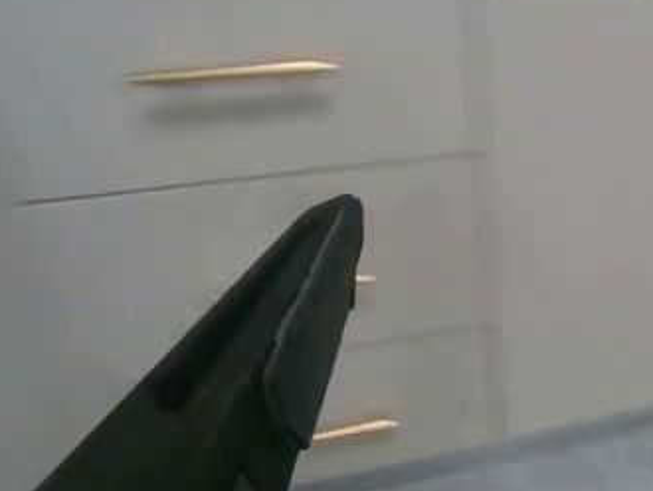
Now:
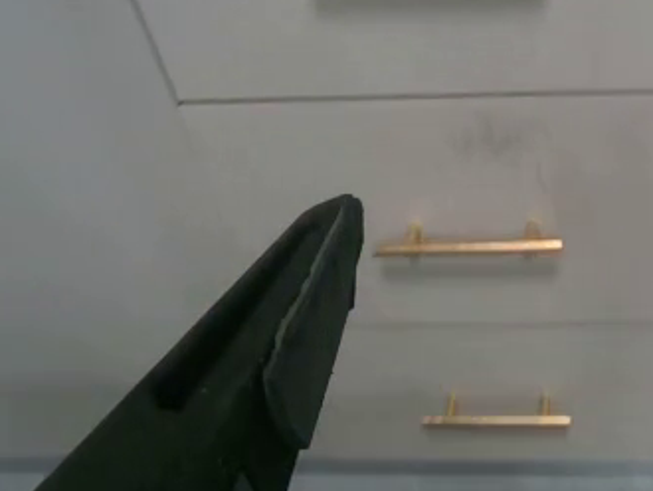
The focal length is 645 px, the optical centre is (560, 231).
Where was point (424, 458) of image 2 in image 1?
hidden
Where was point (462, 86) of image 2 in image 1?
[270, 169]
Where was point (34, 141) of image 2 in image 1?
out of view
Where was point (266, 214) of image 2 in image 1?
[105, 289]
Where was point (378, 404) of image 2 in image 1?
hidden
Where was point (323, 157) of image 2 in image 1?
[157, 235]
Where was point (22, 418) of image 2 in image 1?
out of view
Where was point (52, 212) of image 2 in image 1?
out of view
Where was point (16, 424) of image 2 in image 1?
out of view
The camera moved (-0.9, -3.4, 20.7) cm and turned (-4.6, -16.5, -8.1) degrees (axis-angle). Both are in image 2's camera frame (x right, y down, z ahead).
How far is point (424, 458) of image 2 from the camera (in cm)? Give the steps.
Match in image 1: hidden, so can't triangulate
Depth ≈ 80.7 cm
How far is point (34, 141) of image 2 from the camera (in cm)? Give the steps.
Match in image 1: out of view, so can't triangulate
Depth ≈ 49.5 cm
